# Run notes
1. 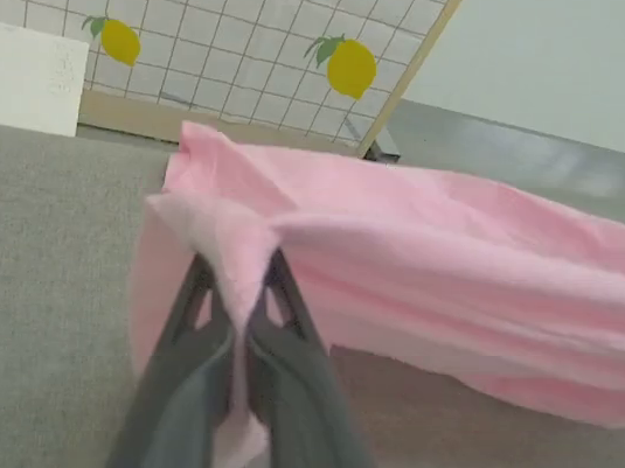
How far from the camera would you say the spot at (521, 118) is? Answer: Approximately 123.2 cm.
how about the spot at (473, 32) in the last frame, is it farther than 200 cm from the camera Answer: No.
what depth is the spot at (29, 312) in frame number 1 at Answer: Approximately 21.3 cm.
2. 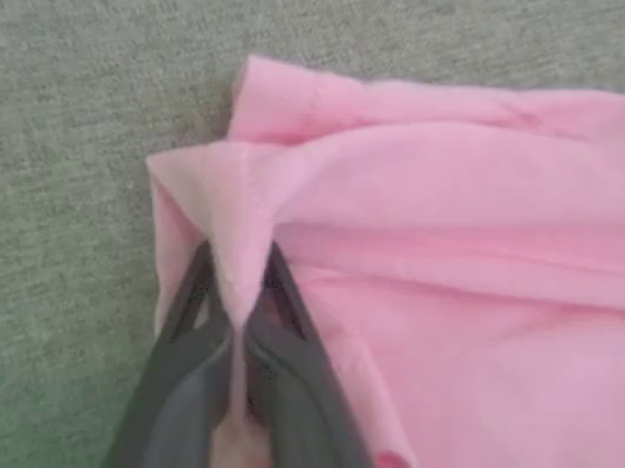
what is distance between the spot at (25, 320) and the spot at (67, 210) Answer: Approximately 2.0 cm.
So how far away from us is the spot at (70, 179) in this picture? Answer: Approximately 9.4 cm.
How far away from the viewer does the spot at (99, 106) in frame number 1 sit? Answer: Approximately 80.5 cm.
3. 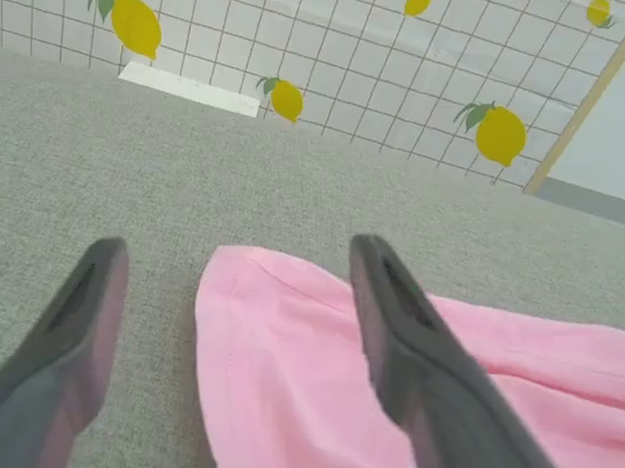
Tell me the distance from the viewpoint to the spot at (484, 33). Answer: Approximately 84.3 cm.
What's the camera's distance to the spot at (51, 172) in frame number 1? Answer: Approximately 27.4 cm.
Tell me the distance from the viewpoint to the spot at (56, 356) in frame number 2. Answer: Approximately 8.9 cm.
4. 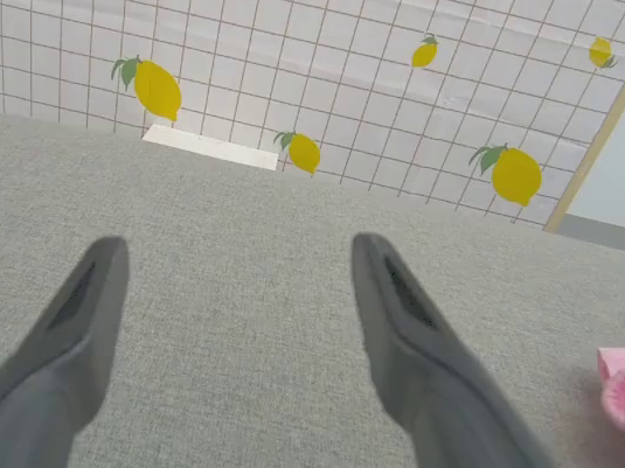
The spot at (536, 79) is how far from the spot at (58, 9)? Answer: Approximately 72.2 cm.
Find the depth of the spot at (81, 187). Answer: Approximately 34.7 cm.
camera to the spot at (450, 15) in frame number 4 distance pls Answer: Approximately 83.6 cm.
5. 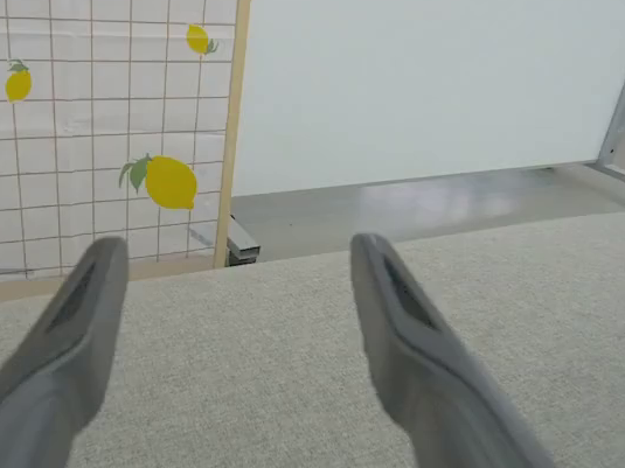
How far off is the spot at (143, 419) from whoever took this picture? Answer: Approximately 22.7 cm.
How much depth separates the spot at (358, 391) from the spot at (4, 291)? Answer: Approximately 49.1 cm.
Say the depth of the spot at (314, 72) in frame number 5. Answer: Approximately 104.2 cm.
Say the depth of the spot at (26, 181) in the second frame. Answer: Approximately 9.2 cm.
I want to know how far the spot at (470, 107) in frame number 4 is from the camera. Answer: Approximately 90.7 cm.
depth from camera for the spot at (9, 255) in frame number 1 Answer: Approximately 22.7 cm.
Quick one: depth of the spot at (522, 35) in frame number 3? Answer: Approximately 84.5 cm.
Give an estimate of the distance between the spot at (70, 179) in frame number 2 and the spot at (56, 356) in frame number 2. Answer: Approximately 3.0 cm.
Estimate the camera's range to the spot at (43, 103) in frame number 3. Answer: Approximately 33.1 cm.
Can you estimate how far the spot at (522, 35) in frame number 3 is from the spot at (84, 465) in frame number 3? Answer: Approximately 83.8 cm.
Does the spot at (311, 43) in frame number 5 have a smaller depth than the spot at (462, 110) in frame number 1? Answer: Yes.
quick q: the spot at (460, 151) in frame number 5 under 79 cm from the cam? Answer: No.
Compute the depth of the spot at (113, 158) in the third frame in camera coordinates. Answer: Approximately 30.6 cm.
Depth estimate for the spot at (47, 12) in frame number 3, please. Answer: Approximately 82.3 cm.
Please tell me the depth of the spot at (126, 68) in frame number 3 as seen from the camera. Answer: Approximately 85.8 cm.
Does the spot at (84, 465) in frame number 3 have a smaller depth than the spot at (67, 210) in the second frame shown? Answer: No.
